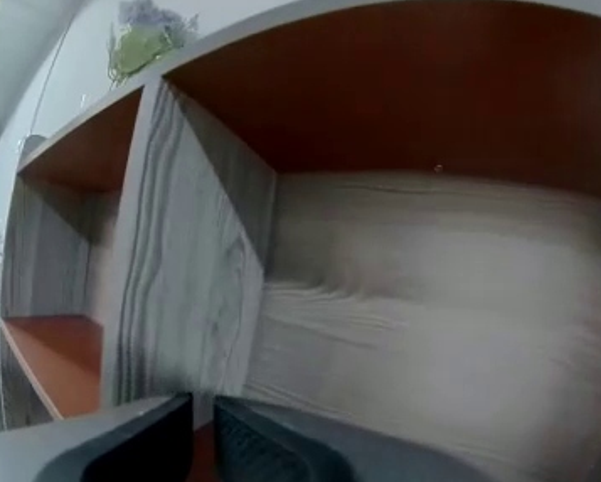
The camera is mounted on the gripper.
Input: Quick check: how far is pixel [120, 349] from pixel [17, 105]?
A: 5.101 m
B: 2.812 m
Output: B
Input: Looking from the camera, how much further away is pixel [339, 351] than pixel [154, 80]?
A: 0.294 m
B: 0.085 m
C: 0.159 m
Output: B
Input: Estimate the camera's range to pixel [120, 228].
A: 0.091 m
B: 0.062 m
C: 0.134 m
Output: A
Input: Check whether the distance from the camera to pixel [159, 101] exceeds 0.2 m.
A: Yes
B: No
Output: B
Input: distance from camera to pixel [17, 105]?
A: 2.407 m
B: 1.201 m
Output: B
